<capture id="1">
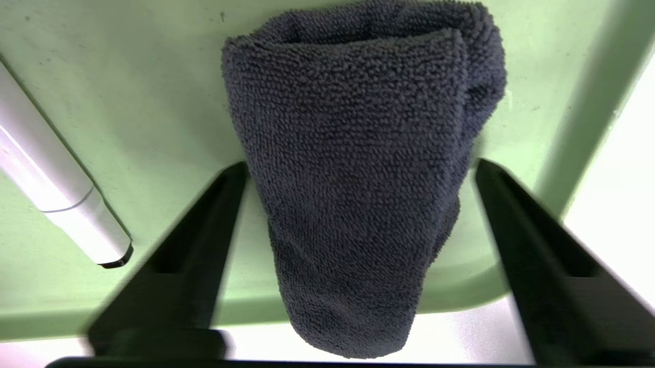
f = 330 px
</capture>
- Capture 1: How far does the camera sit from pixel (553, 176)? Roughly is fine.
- 13 cm
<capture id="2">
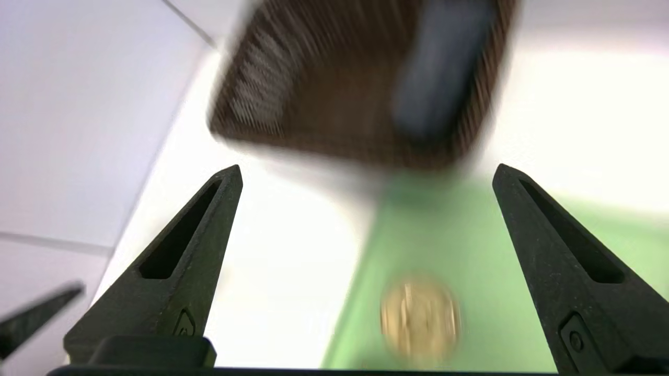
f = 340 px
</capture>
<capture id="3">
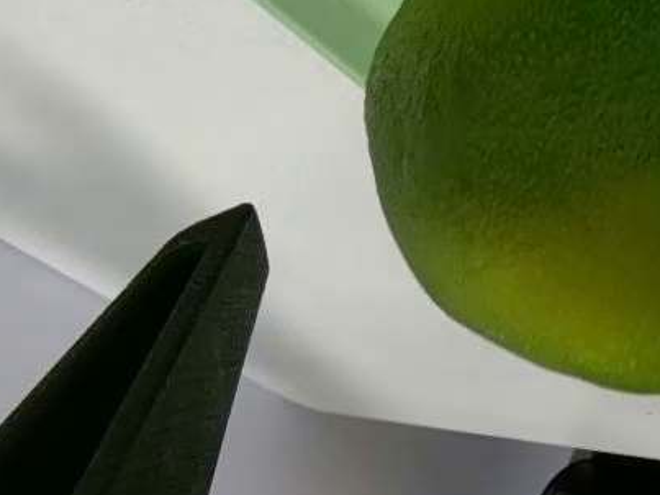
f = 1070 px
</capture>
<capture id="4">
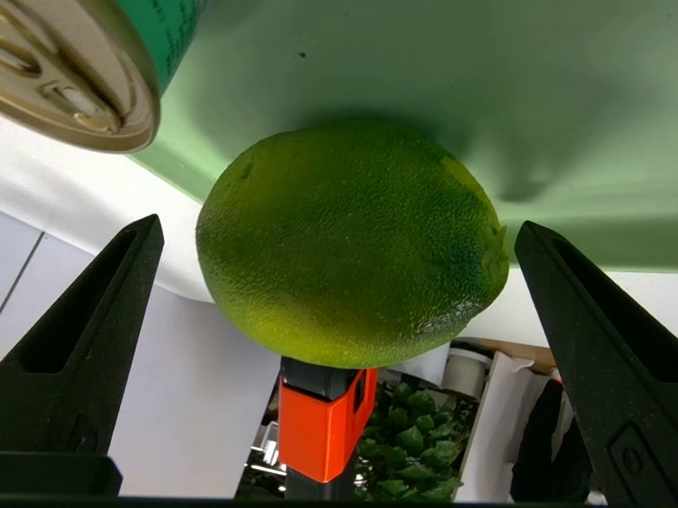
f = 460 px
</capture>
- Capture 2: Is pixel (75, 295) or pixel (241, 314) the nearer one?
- Pixel (75, 295)
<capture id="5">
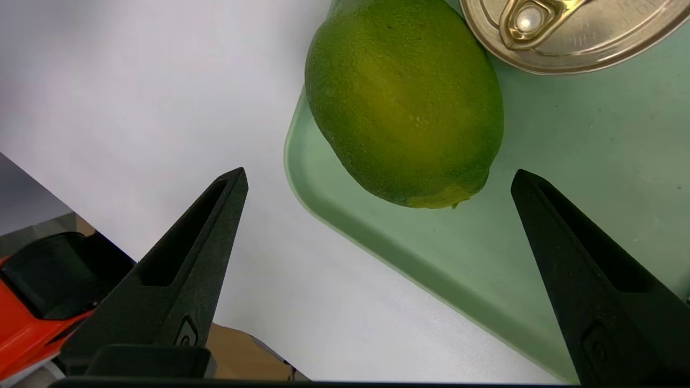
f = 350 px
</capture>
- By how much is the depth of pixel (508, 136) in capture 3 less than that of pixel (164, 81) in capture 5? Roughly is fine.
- 12 cm
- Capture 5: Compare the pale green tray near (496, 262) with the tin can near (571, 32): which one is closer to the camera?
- The tin can
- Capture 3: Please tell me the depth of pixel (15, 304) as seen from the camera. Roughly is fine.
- 59 cm
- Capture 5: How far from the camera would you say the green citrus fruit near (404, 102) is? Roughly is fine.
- 10 cm
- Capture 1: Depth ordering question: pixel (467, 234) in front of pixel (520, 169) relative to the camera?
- No
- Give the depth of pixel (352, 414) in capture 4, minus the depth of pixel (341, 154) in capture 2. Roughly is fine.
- 18 cm
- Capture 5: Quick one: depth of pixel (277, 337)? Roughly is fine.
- 27 cm
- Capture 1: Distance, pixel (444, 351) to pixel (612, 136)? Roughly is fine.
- 17 cm
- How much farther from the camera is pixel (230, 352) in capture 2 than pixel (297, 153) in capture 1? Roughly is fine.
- 31 cm
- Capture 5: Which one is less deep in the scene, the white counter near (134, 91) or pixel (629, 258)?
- Pixel (629, 258)
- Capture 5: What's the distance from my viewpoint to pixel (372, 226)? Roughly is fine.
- 20 cm
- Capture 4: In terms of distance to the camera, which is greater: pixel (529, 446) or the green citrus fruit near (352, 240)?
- Pixel (529, 446)
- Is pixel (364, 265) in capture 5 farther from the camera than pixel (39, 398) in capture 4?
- Yes
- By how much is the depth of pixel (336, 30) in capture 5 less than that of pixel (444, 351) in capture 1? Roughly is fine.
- 12 cm
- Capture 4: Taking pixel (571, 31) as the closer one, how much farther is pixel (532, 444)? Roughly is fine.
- 322 cm
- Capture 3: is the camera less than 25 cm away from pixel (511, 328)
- Yes
